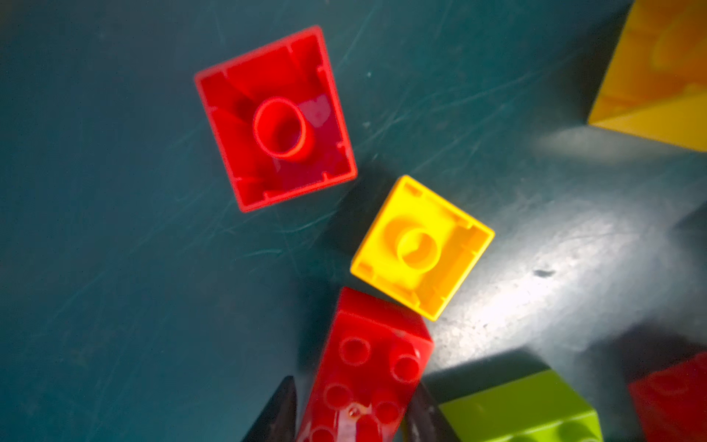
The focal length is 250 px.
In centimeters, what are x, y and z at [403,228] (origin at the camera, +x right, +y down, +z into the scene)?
(1.8, -0.4, 8.1)

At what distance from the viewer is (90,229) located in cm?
9.5

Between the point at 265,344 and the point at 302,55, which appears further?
the point at 265,344

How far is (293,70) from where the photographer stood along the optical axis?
7.1cm

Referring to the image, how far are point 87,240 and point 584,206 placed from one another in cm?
18.2

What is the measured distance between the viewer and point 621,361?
0.097 meters

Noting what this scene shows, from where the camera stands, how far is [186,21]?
0.079m

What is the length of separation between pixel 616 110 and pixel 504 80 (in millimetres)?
30

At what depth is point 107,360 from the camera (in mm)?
108

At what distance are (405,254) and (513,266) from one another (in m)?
0.042

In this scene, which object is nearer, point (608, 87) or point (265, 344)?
point (608, 87)

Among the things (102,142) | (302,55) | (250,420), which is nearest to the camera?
(302,55)

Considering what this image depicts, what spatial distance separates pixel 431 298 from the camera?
0.082 meters

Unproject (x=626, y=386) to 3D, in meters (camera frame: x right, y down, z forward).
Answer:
(0.111, 0.054, 0.099)

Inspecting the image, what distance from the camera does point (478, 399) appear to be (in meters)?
0.098

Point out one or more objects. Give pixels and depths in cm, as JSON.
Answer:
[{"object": "bench", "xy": [114, 249], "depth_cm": 9.6}, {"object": "yellow brick", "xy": [421, 249], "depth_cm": 8.2}, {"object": "red brick", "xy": [367, 364], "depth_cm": 7.7}]

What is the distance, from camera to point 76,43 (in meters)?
0.081

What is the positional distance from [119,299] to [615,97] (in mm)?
182
